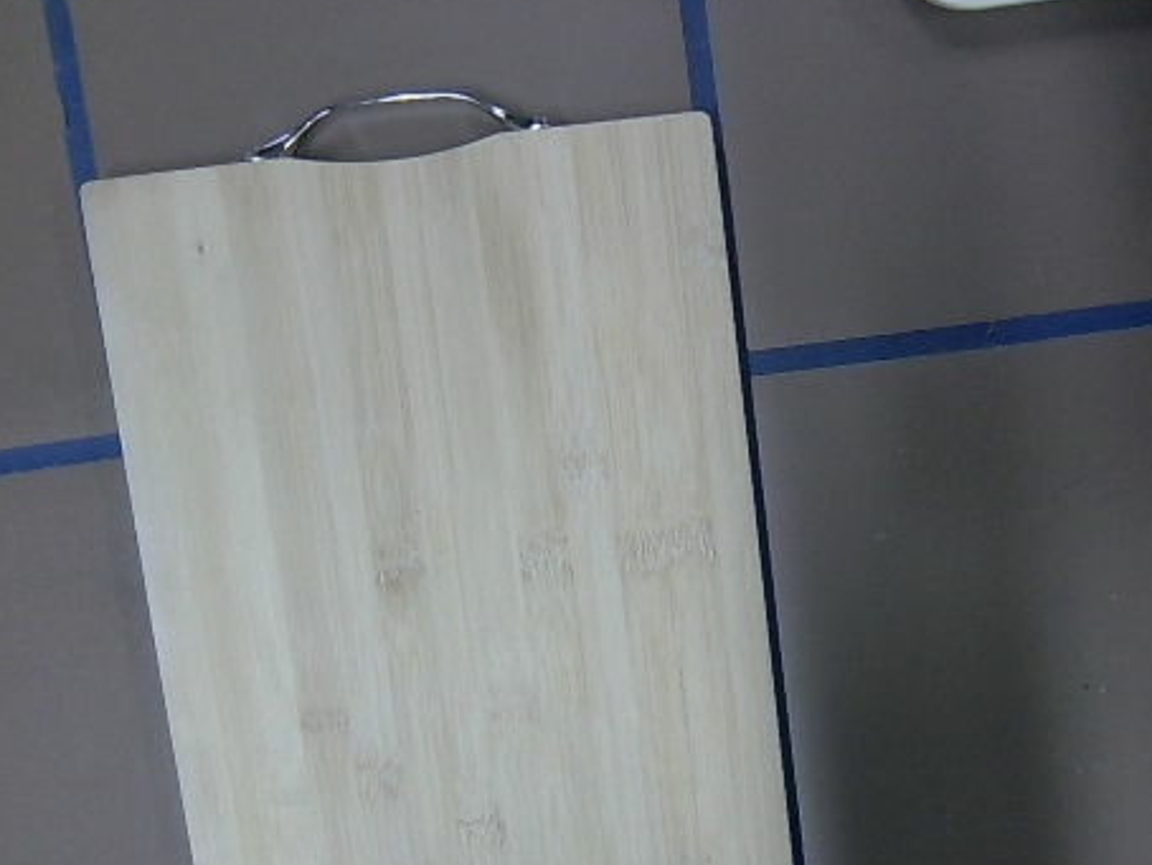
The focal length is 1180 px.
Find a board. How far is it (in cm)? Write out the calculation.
Location: (430, 396)
Opposite edges: (148, 598), (756, 528)
Apparent span = sqrt((756 - 148)**2 + (598 - 528)**2) = 612 px
Actual span ~ 24.2 cm
Distance = focal length * actual span / apparent span = 1180 * 24.2 / 612 = 46.7 cm
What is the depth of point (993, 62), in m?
0.449
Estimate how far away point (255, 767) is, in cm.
47.3
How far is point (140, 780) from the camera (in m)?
0.486
